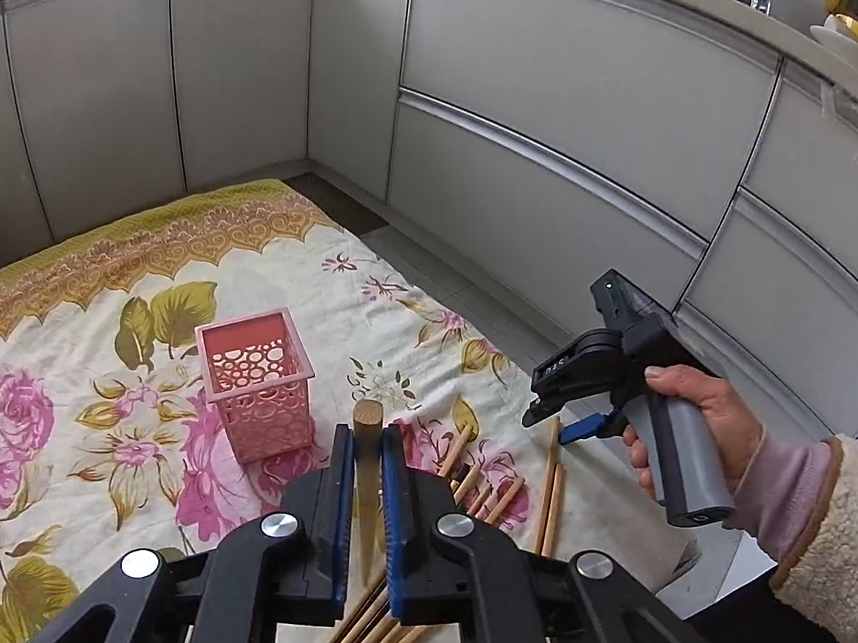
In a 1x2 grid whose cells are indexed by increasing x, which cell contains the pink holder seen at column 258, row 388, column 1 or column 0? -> Column 0.
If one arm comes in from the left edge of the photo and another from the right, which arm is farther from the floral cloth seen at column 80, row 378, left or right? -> Right.
